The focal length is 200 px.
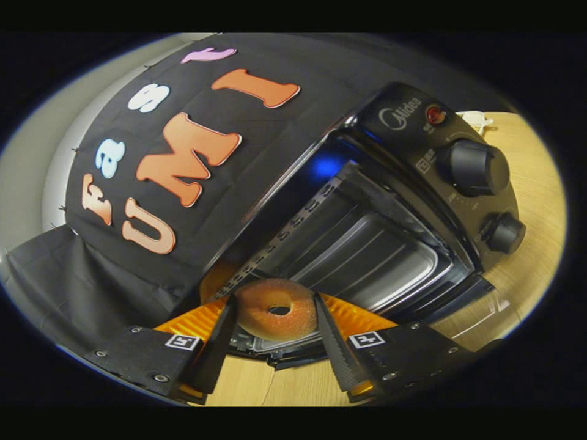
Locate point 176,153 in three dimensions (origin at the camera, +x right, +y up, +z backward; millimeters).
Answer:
(-359, 245, -502)

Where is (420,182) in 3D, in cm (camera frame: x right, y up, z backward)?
(7.4, 2.5, -9.4)

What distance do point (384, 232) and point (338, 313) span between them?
0.112 meters

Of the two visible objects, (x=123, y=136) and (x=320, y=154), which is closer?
(x=320, y=154)

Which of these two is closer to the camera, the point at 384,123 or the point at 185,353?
the point at 185,353

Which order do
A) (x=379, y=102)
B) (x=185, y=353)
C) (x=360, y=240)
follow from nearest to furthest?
(x=185, y=353)
(x=379, y=102)
(x=360, y=240)

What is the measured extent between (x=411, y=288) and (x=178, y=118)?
701 mm

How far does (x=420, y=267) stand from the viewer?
5.21 inches

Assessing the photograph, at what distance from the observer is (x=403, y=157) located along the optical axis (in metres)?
0.088

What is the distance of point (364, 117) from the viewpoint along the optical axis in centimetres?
7.9

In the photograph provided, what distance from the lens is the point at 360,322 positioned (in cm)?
8.9

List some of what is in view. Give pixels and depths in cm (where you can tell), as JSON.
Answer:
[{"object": "red lamp", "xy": [434, 114]}, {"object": "light wooden table", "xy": [536, 190]}, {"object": "black toaster oven", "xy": [411, 183], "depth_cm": 9.8}, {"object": "sugared doughnut", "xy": [276, 308]}]

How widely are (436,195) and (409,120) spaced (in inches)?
2.07

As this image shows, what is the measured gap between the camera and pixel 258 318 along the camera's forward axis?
114 mm

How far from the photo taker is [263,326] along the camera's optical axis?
4.34 inches

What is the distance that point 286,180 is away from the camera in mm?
98

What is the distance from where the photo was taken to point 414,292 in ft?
0.422

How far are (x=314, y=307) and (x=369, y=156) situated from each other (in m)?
0.115
